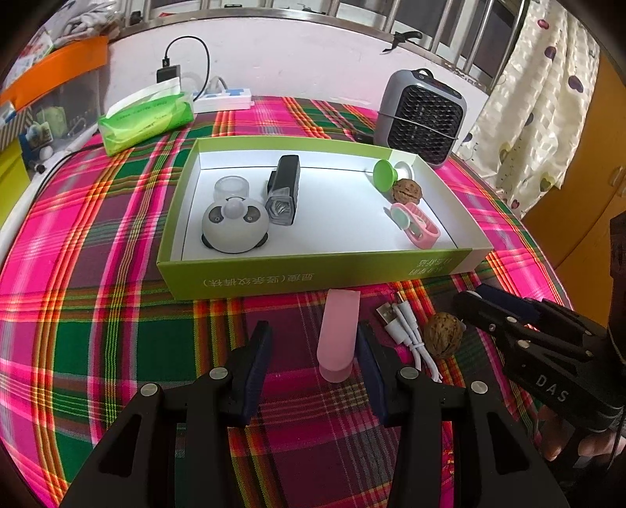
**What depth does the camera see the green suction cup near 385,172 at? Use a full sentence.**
From the viewpoint of this photo, the green suction cup near 385,172 is 8.6 inches away.

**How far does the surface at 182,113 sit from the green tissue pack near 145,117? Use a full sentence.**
The straight-line distance between the green tissue pack near 145,117 and the surface at 182,113 is 2.2 inches.

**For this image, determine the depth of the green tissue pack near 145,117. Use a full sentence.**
In this image, the depth of the green tissue pack near 145,117 is roughly 8.6 inches.

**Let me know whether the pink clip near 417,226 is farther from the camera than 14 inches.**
no

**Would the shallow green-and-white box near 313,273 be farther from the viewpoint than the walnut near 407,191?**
no

